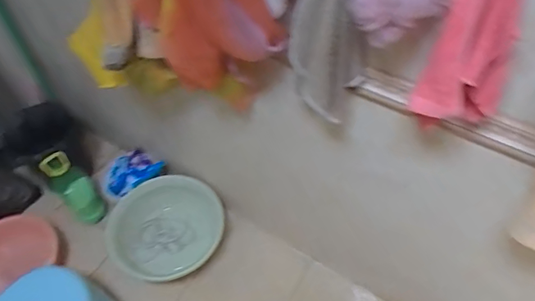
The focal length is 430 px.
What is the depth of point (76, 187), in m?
1.388
